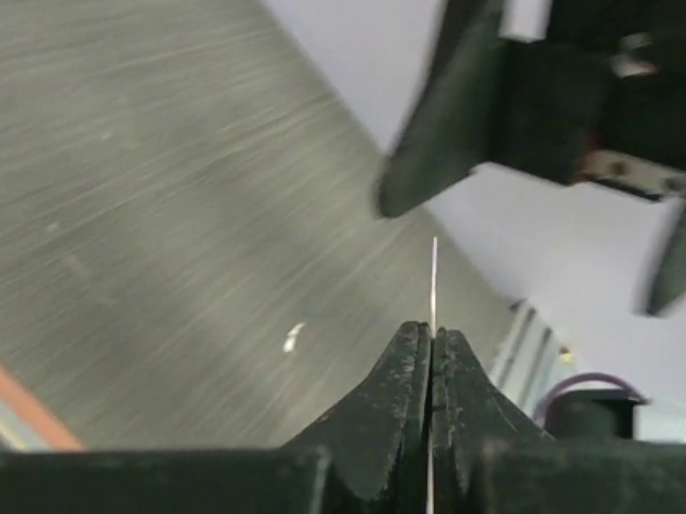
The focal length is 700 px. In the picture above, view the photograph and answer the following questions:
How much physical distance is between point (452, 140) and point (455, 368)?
134 mm

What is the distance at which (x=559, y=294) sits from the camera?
739mm

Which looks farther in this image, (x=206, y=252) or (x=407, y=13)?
(x=407, y=13)

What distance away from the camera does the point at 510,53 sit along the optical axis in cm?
24.9

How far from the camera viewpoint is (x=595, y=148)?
25.0 centimetres

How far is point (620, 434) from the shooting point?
1.364 feet

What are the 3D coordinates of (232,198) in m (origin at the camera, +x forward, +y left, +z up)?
(0.521, 0.078, 0.043)

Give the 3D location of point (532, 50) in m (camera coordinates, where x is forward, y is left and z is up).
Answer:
(0.244, -0.069, 0.075)

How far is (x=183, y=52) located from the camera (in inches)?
22.64

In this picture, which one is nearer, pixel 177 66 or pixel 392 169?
pixel 392 169

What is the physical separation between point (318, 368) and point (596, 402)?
19.0 centimetres

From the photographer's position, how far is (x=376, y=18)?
687 millimetres

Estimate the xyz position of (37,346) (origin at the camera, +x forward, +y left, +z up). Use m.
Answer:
(0.366, 0.149, -0.044)

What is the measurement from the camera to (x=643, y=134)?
0.788ft

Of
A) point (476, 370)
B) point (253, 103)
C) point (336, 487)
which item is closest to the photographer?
point (336, 487)

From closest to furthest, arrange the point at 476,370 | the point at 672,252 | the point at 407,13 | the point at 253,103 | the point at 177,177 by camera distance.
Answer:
the point at 476,370, the point at 672,252, the point at 177,177, the point at 253,103, the point at 407,13

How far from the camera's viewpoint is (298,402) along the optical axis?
45.8cm

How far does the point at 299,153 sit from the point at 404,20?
0.18 meters

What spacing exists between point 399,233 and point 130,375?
32.4 cm

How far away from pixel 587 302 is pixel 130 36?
1.668 ft

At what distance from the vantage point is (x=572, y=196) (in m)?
0.68

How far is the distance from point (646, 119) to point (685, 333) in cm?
52.9
